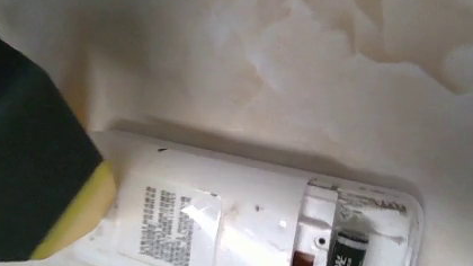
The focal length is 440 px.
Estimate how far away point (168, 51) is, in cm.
17.1
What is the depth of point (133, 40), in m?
0.177
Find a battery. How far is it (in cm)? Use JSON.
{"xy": [349, 257], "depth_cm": 13.9}
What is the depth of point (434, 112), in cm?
13.8
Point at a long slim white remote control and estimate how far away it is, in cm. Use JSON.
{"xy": [217, 220], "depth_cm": 14.8}
